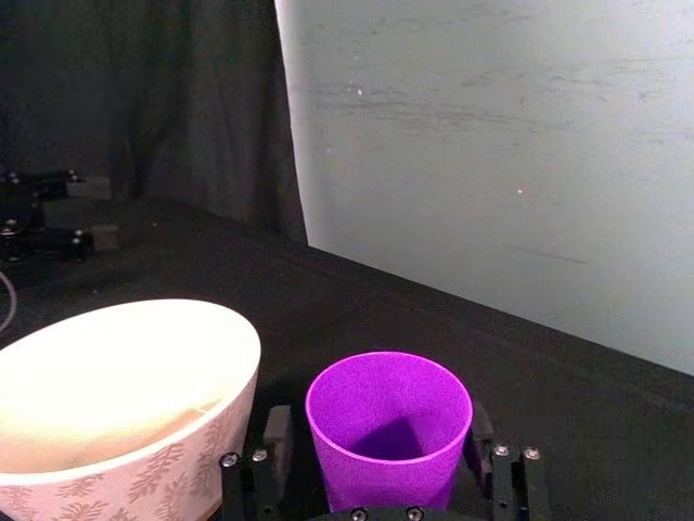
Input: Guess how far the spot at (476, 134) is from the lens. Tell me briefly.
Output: Roughly 0.657 metres from the viewpoint.
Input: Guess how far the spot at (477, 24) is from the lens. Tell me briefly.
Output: Roughly 0.607 metres from the viewpoint.
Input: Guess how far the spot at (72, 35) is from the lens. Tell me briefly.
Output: Roughly 0.677 metres from the viewpoint.
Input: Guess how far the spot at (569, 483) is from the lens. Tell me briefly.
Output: Roughly 0.244 metres from the viewpoint.
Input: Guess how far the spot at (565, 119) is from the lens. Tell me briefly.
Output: Roughly 0.568 metres from the viewpoint.
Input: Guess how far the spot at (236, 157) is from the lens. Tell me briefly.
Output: Roughly 0.876 metres from the viewpoint.
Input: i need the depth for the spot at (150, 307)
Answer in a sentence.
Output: It's about 0.256 metres away.
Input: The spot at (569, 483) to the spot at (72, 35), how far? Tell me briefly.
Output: Around 0.866 metres, point to point.
